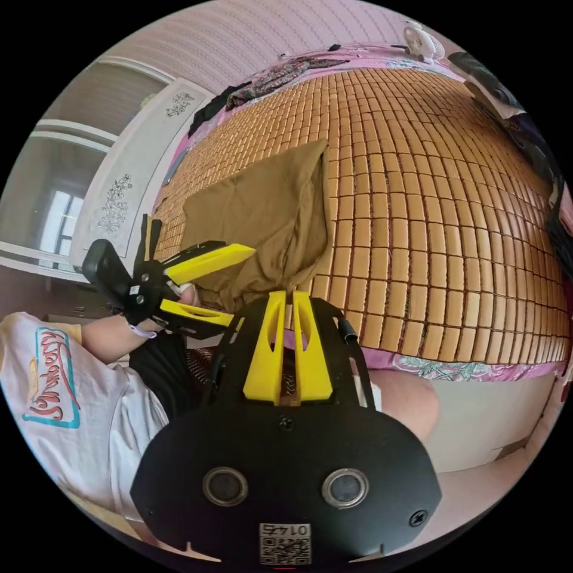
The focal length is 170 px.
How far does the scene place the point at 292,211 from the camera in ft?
0.80

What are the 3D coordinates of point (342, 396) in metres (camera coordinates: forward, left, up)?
(0.056, -0.021, -0.040)

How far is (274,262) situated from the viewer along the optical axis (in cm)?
24.0

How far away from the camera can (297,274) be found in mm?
224

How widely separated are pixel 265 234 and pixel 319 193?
0.11 m

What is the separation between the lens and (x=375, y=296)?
0.579 ft

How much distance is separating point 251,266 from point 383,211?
0.20 m

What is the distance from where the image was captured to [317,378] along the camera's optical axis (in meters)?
0.06

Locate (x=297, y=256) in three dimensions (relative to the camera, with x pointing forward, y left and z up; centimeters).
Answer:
(22.6, -1.4, 5.0)

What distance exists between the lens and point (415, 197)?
0.16 m

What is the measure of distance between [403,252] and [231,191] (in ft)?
1.22

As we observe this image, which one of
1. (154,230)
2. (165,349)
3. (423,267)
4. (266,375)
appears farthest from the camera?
(154,230)

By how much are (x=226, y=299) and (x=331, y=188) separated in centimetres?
24.8

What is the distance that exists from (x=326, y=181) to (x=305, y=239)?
0.10m

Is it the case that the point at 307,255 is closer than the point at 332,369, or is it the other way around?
the point at 332,369

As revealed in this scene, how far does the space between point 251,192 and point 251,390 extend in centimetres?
34.9

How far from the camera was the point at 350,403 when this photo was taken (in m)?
0.05

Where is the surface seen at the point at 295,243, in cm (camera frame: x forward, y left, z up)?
(23.0, -1.1, 6.9)

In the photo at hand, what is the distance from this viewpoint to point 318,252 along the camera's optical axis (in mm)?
218

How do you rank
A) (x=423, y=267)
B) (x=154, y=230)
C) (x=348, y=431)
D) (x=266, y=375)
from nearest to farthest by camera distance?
1. (x=348, y=431)
2. (x=266, y=375)
3. (x=423, y=267)
4. (x=154, y=230)

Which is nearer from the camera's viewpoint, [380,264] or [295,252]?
[380,264]

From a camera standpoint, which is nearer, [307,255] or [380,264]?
[380,264]

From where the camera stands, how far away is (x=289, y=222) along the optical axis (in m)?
0.24
